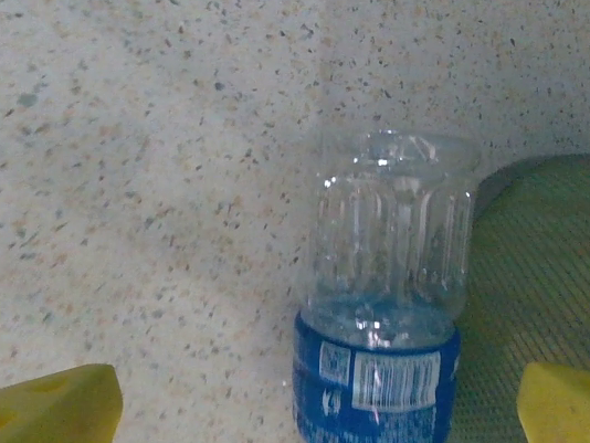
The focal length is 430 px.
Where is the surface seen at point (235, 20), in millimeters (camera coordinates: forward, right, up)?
(163, -22, 75)

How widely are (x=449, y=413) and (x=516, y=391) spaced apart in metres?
0.025

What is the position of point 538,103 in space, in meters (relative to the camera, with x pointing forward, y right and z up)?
(0.234, 0.136, 0.066)

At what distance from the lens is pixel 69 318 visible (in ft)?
0.510

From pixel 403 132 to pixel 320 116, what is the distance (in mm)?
44

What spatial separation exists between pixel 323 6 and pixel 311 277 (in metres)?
0.114

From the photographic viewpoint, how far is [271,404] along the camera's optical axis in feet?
0.634

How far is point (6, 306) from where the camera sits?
14.7cm

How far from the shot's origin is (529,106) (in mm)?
232

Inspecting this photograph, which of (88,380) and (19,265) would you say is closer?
(88,380)

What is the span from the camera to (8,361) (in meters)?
0.150

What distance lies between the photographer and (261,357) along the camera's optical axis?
0.188m

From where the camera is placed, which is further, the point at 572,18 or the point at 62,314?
the point at 572,18

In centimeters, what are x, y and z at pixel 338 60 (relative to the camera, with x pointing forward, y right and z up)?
(18.2, 1.9, 6.8)

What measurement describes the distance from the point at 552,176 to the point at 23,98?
0.687ft

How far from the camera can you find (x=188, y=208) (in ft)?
0.546

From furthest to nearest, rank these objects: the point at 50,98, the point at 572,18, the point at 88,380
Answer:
the point at 572,18, the point at 50,98, the point at 88,380

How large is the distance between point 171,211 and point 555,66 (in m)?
0.221

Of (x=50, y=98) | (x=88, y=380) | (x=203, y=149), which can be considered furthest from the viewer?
(x=203, y=149)

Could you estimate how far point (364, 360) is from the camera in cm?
14.1

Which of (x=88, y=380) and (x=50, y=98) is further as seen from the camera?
(x=50, y=98)

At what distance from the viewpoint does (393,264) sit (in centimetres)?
13.8

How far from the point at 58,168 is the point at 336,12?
123 millimetres
